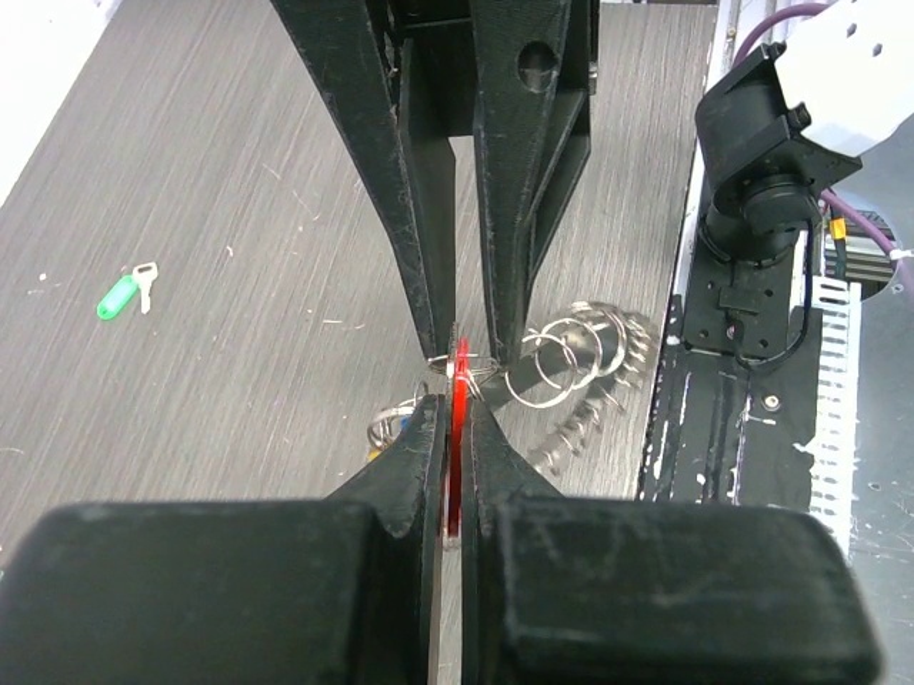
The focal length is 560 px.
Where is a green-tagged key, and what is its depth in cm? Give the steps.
Pixel: (124, 288)
Endpoints: (100, 317), (133, 280)
Size in the image = √((133 − 100)² + (317 − 280)²) = 50 px
Actual size ≈ 4.7 cm
Distance = focal length × actual size ÷ size in the image = 560 × 4.7 ÷ 50 = 52.6 cm
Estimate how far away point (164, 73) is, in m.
0.638
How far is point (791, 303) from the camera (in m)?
0.407
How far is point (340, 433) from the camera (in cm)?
44.4
